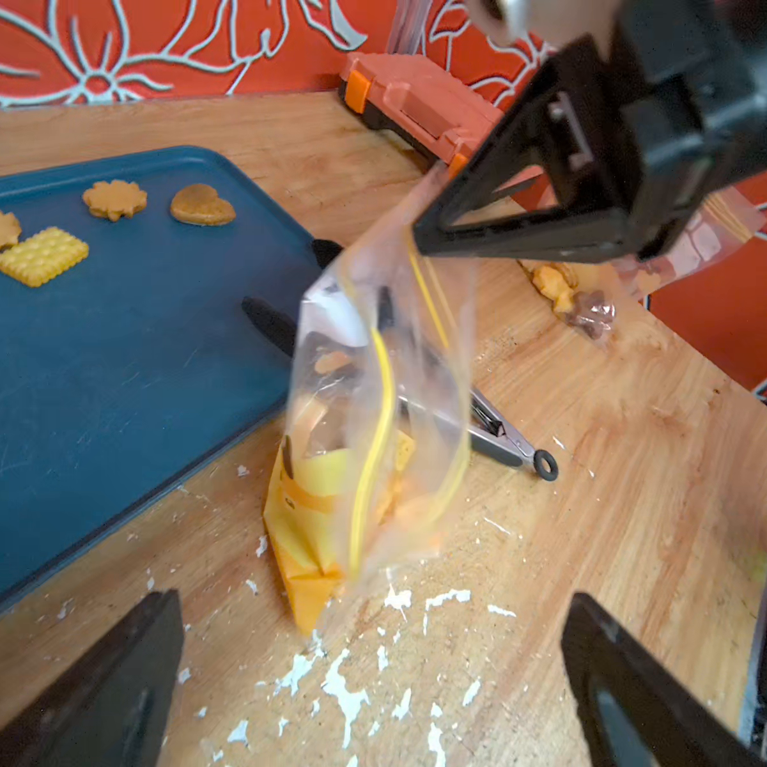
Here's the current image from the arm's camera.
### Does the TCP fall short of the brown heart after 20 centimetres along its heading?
yes

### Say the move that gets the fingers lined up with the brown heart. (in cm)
left: 15.1 and up: 3.9

